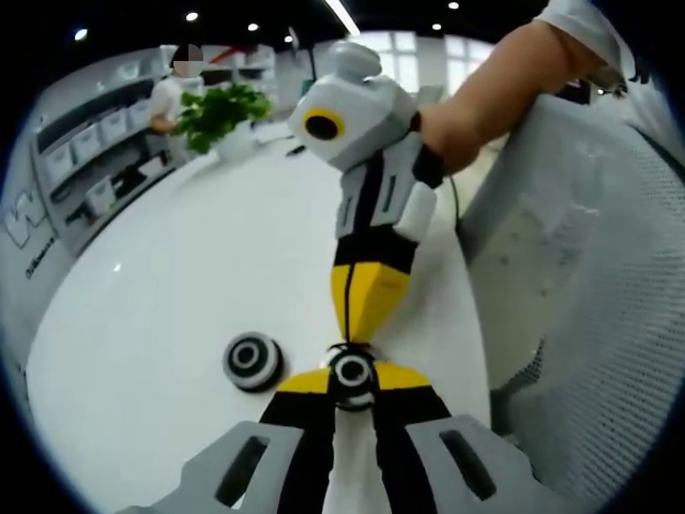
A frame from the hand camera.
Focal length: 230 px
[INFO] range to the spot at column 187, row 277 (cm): 23
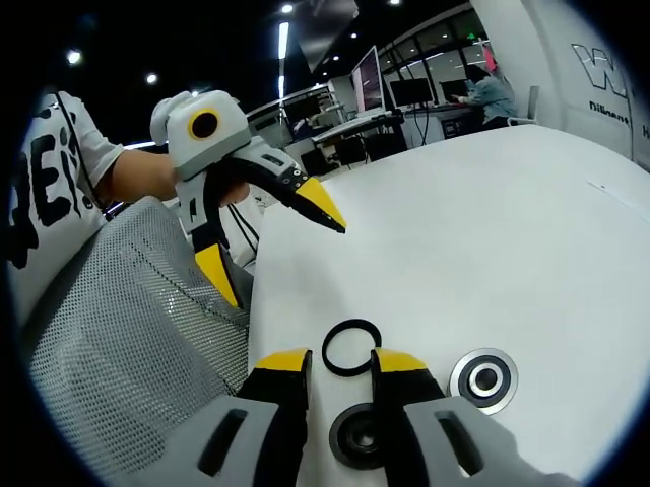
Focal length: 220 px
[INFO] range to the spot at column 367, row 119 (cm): 56
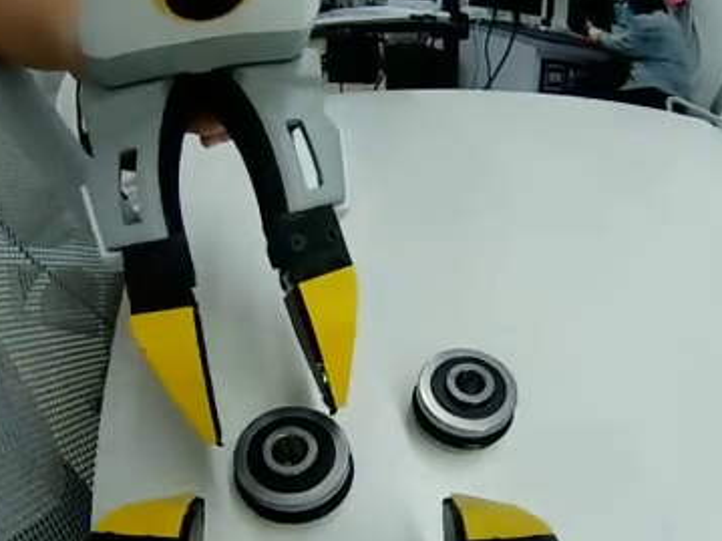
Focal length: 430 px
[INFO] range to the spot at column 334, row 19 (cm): 63
